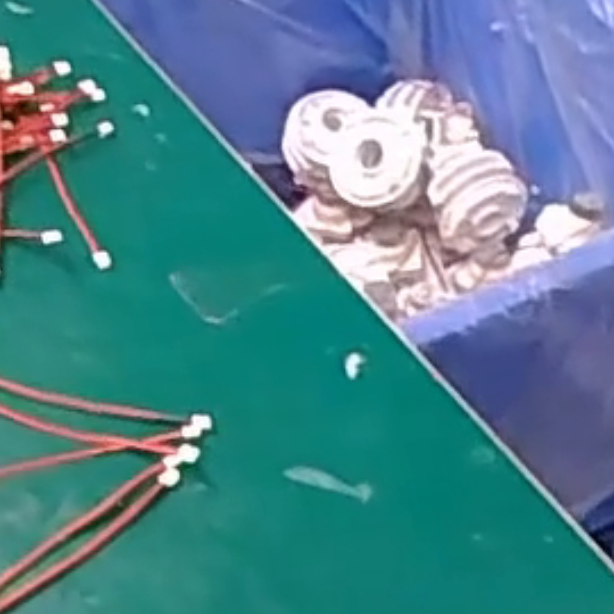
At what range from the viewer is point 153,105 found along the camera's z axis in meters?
0.511

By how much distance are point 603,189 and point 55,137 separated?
519 mm

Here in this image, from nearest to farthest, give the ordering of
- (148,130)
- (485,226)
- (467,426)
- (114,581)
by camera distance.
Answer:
1. (114,581)
2. (467,426)
3. (148,130)
4. (485,226)

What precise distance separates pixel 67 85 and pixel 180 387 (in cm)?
15.5

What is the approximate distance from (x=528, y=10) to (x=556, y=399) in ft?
1.055

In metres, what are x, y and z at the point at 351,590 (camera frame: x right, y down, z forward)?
(0.012, 0.077, 0.361)

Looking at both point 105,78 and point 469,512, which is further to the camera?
point 105,78

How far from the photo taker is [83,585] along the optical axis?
35.9 cm

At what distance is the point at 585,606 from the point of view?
35.3 centimetres

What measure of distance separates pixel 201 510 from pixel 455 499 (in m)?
0.073

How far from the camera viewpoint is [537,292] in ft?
2.243

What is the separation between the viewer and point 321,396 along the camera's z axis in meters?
0.409

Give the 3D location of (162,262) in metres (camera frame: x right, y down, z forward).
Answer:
(-0.048, -0.015, 0.447)

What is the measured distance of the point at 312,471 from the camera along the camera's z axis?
38.8 centimetres

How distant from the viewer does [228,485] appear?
1.260ft

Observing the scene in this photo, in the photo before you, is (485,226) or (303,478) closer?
(303,478)

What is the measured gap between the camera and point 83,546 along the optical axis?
36.7cm

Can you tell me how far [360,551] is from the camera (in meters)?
0.370

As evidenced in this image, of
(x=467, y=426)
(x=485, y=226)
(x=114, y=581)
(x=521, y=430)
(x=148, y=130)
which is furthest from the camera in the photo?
(x=485, y=226)

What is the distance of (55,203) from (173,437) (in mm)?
115

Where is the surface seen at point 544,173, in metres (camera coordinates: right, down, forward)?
(0.178, -0.099, 1.029)

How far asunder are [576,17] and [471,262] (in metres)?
0.187

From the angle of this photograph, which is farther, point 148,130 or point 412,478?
point 148,130
